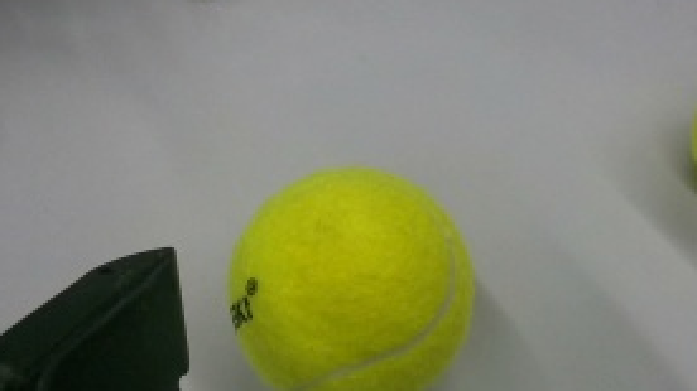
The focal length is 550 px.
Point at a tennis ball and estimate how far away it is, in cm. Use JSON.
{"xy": [349, 271], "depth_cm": 12.0}
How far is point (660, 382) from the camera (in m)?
0.18
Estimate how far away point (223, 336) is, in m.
0.18
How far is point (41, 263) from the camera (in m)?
0.19
